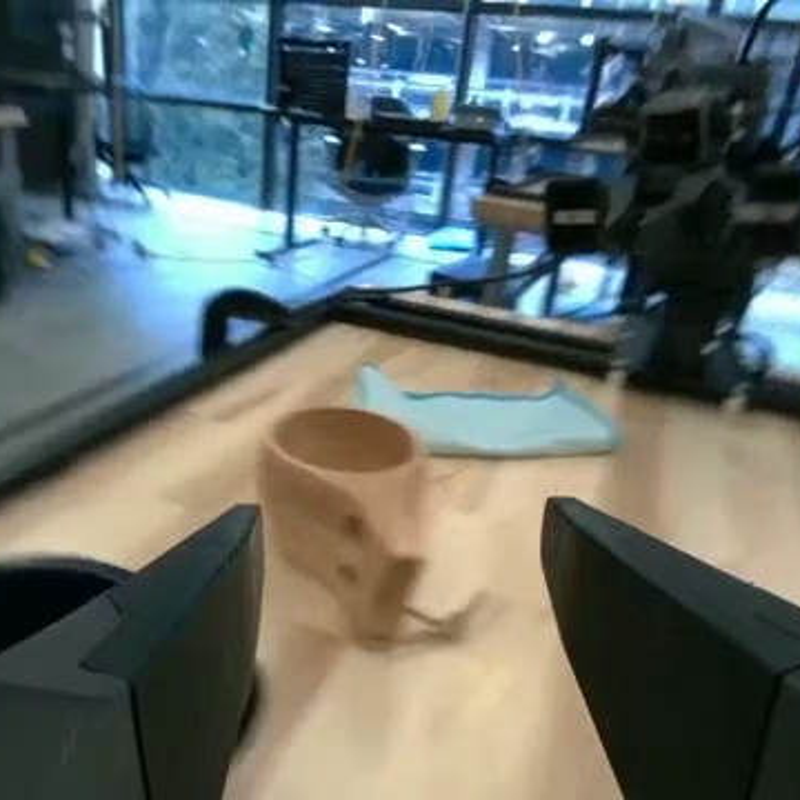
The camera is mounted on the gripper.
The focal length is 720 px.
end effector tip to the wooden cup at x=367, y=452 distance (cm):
30.8
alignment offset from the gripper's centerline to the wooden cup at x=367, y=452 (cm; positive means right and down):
(0.8, 11.2)
